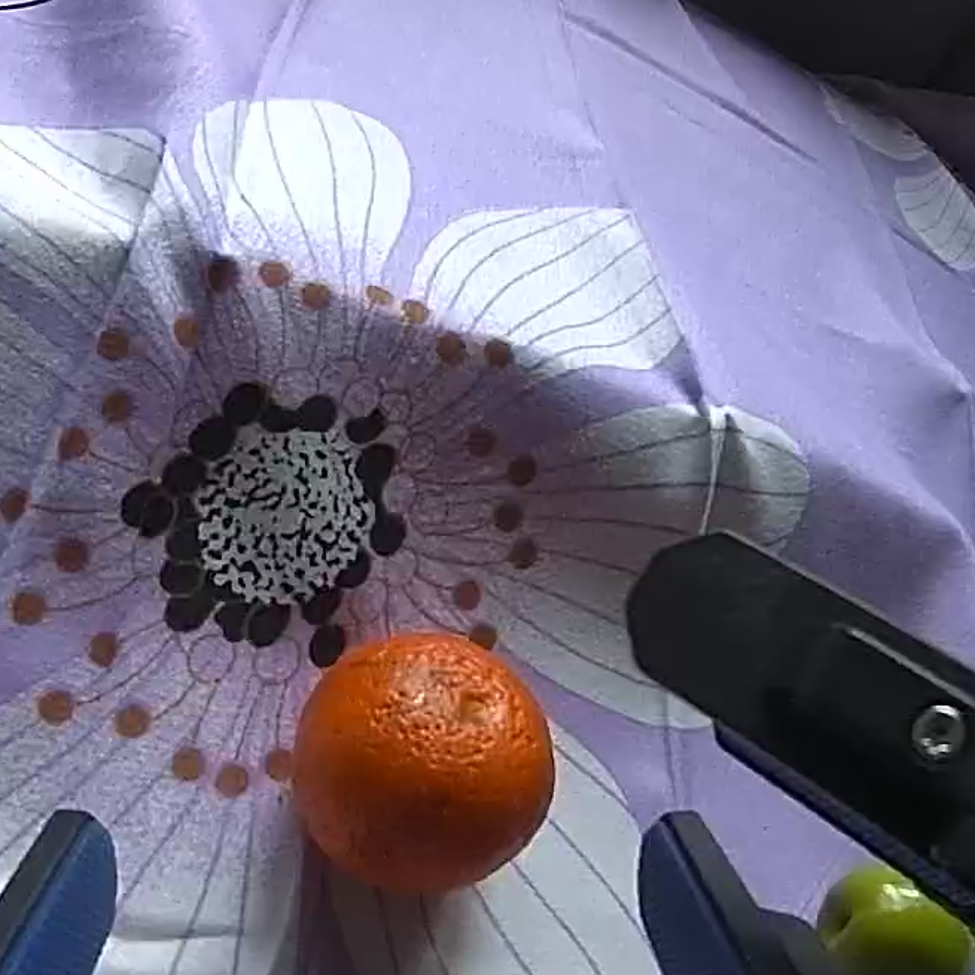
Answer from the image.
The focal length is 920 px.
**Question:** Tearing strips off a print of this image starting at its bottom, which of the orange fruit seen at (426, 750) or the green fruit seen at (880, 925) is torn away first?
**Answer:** the green fruit

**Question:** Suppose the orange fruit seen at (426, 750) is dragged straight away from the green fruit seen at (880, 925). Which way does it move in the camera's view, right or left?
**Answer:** left

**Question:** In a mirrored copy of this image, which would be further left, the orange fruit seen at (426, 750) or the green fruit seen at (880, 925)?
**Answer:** the green fruit

